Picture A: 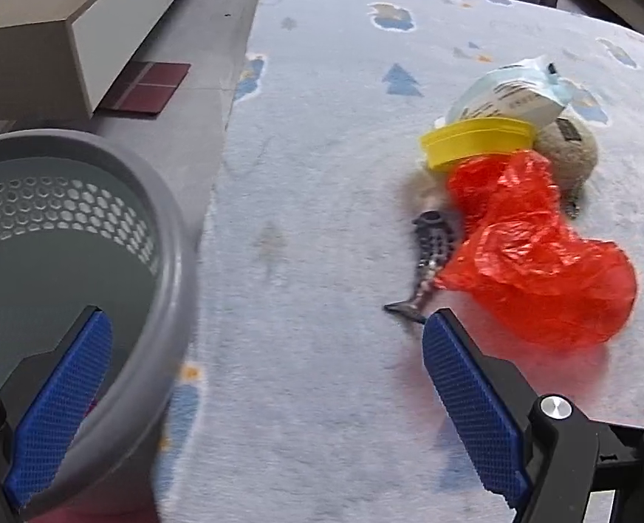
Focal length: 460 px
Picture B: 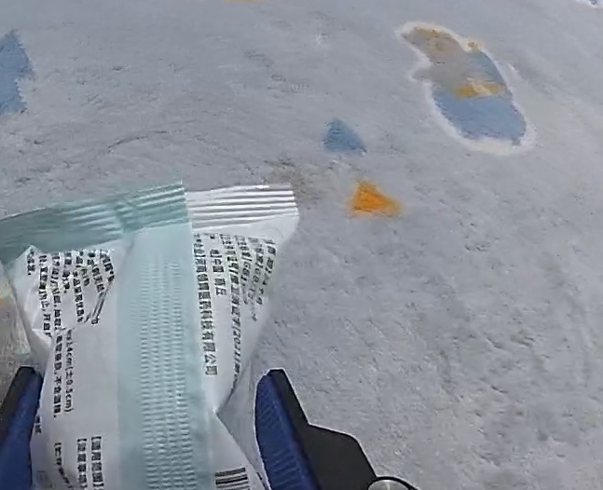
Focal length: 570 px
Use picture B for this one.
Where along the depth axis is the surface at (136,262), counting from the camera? 0.117 meters
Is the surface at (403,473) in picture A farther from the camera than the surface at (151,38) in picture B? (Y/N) N
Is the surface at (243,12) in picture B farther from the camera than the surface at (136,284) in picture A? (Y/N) N
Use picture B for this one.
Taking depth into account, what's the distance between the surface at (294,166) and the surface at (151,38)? 0.089 meters
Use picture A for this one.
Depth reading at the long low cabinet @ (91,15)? 0.641 meters
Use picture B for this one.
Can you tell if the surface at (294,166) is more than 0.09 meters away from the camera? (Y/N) Y
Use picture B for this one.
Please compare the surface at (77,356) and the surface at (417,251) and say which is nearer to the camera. the surface at (77,356)
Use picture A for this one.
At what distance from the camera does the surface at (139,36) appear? 0.895 meters
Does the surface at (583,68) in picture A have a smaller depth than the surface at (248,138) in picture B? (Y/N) N
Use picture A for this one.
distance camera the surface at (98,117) 1.007 meters
